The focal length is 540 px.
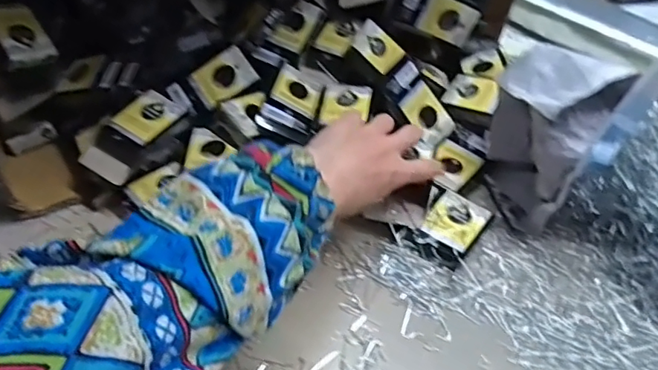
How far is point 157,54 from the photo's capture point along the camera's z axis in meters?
0.58

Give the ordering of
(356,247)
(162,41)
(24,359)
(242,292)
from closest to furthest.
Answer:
(24,359) < (242,292) < (356,247) < (162,41)

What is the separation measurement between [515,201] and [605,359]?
16.4 cm

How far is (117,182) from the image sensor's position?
0.48 metres

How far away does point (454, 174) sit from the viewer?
54.7 cm

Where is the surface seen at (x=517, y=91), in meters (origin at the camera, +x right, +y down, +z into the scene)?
(0.165, -0.082, 0.478)

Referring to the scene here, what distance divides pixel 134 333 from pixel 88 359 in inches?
0.88

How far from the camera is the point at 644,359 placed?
1.416 feet

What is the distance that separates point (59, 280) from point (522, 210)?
43.0 centimetres

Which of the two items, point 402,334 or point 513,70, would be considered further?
point 513,70

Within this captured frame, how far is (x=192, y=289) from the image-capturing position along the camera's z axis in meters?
0.26

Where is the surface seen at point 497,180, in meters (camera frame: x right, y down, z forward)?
(0.173, -0.005, 0.565)

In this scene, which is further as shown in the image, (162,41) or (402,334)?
(162,41)

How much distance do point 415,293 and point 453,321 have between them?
1.51 inches

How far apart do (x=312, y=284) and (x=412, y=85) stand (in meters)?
0.24

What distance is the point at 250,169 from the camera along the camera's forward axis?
12.52 inches

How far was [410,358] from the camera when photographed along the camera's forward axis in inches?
16.54

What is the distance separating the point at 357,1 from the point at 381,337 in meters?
0.37

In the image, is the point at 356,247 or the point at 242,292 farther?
the point at 356,247

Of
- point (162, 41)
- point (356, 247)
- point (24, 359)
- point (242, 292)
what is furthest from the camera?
point (162, 41)

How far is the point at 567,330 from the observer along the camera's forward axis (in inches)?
17.52

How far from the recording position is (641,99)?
0.42 meters

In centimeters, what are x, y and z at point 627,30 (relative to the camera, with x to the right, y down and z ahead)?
(37.7, -19.7, 69.7)
